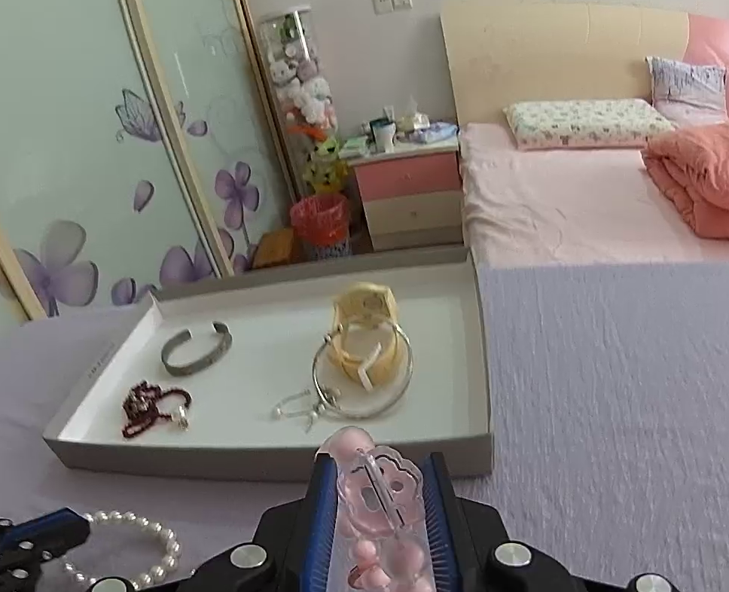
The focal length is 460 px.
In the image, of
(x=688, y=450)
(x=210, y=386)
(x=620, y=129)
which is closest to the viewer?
(x=688, y=450)

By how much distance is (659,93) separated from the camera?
1626mm

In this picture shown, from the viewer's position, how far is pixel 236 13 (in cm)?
186.2

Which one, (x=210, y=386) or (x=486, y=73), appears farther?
(x=486, y=73)

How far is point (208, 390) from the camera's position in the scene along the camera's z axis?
0.344 metres

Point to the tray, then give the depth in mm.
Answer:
(262,461), 243 mm

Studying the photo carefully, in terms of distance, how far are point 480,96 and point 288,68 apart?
2.808 ft

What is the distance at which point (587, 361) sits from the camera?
0.284 m

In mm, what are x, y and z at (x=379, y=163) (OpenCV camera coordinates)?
(59, -562, 1920)

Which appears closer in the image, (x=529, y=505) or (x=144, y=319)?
(x=529, y=505)

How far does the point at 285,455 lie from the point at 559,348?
0.648ft

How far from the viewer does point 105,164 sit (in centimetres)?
115.5

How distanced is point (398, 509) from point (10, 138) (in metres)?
1.181

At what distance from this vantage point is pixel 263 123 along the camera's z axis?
83.46 inches

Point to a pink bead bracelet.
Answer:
(382,502)

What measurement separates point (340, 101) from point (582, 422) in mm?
2161

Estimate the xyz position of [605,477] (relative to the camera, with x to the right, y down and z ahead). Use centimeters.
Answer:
(12.8, 9.4, 20.8)

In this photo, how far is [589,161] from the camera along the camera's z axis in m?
1.428

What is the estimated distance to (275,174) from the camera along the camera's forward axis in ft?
7.256
